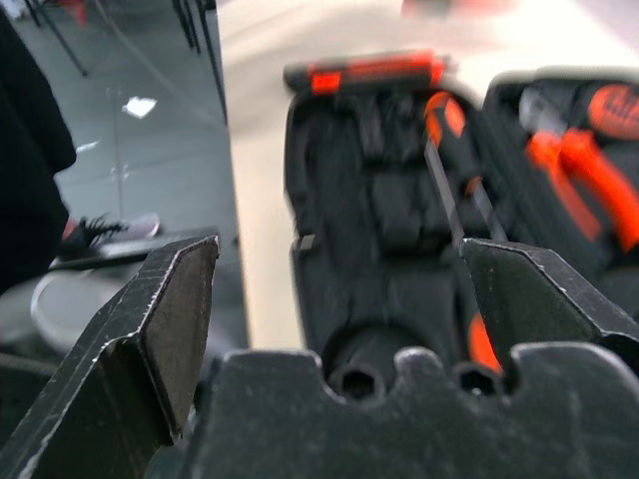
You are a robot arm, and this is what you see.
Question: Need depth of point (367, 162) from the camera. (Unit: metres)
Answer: Roughly 0.276 metres

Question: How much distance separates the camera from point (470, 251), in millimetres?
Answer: Roughly 97 millimetres

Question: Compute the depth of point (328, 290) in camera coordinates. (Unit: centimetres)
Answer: Roughly 20.9 centimetres

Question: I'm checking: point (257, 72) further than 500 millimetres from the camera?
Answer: No

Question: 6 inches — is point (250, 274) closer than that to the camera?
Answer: No

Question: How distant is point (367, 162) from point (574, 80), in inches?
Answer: Roughly 7.0 inches

